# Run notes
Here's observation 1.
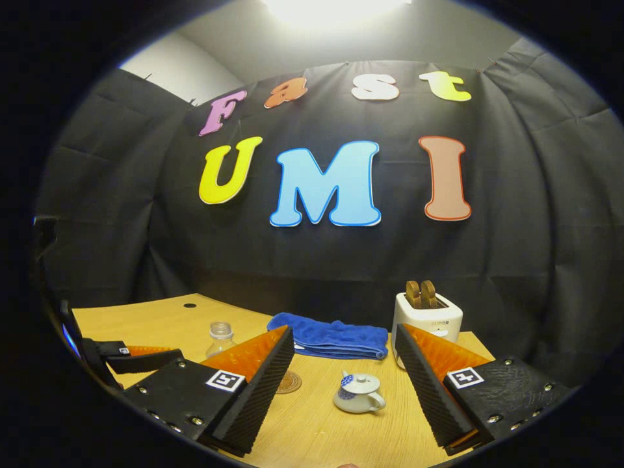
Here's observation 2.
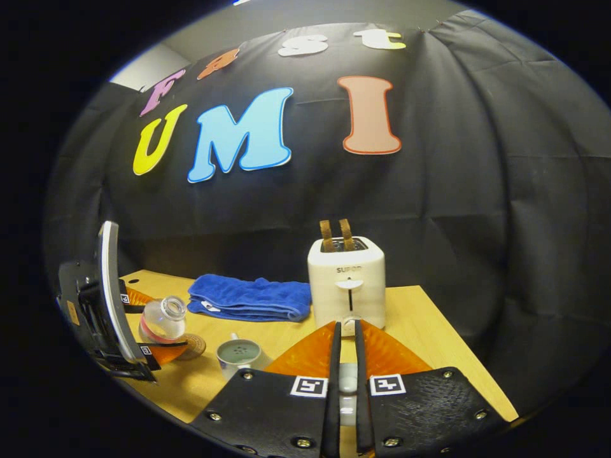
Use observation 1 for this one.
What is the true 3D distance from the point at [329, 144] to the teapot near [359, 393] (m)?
0.756 m
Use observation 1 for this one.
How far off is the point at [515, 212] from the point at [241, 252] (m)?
Estimated: 0.934 m.
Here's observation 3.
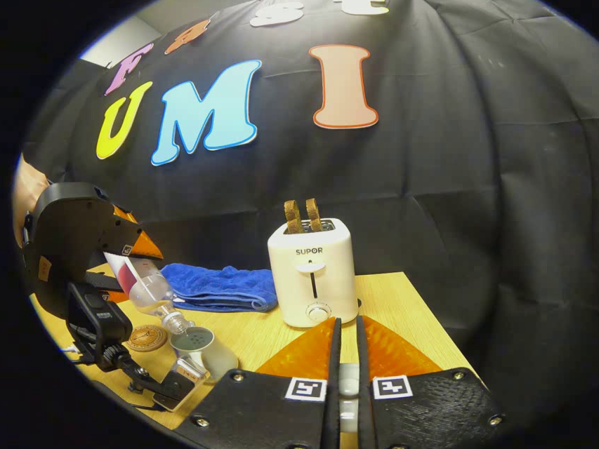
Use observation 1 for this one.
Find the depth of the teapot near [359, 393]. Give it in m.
Maybe 0.212 m.
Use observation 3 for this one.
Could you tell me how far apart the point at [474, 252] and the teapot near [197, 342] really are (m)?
I get 0.553 m.
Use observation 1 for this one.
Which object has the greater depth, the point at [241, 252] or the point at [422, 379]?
The more distant is the point at [241, 252].
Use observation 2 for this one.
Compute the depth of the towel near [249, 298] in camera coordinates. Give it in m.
Around 0.437 m.
